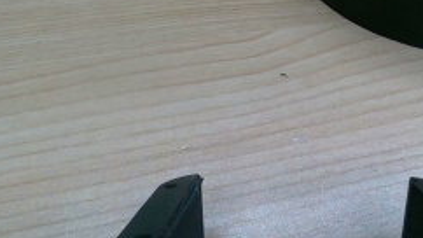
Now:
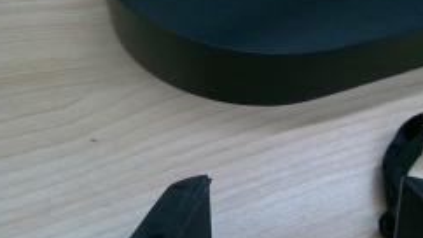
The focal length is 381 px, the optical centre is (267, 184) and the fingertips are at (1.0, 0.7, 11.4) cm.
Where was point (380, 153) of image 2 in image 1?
out of view
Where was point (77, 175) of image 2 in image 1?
[268, 108]
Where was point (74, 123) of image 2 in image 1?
[262, 56]
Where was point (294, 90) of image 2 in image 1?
out of view
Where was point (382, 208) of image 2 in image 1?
out of view
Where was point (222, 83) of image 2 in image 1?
[420, 28]
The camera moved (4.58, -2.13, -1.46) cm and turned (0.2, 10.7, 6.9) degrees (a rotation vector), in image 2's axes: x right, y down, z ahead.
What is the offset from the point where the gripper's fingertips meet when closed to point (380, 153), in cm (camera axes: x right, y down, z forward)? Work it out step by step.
Match in image 1: out of view, so can't triangulate
Depth ~ 16.7 cm
Right of the camera = (x - centre x) * depth / focal length = (380 - 267) * 16.7 / 381 = 5.0 cm
Down from the camera = (y - centre y) * depth / focal length = (153 - 184) * 16.7 / 381 = -1.4 cm
Offset = (right, down, depth) - fingertips = (5.0, -1.4, 16.7) - (1.0, 0.7, 11.4) = (4.0, -2.1, 5.3) cm
Would the fingertips close on that exact spot? no
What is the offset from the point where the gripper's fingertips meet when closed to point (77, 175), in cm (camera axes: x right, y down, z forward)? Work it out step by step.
Match in image 1: (268, 108)
Lens distortion: small
Corrected for the turn = (268, 108) rotated by (-0.2, -10.7, -6.9) degrees = (187, 113)
Disparity in x = 187 - 77 = 110 px
Pixels from centre = 187 - 267 = -80 px
Depth = (focal length * move right - pixels from centre * move ahead) / disparity = (381 * 4.58 - (-80) * (-1.46)) / 110 = (1744.98 - 116.8) / 110 = 1628.18 / 110 = 14.8 cm
Right of the camera = (x - centre x) * depth / focal length = (77 - 267) * 14.8 / 381 = -7.4 cm
Down from the camera = (y - centre y) * depth / focal length = (175 - 184) * 14.8 / 381 = -0.3 cm
Offset = (right, down, depth) - fingertips = (-7.4, -0.3, 14.8) - (1.0, 0.7, 11.4) = (-8.4, -1.0, 3.4) cm
Would the fingertips close on that exact spot? no
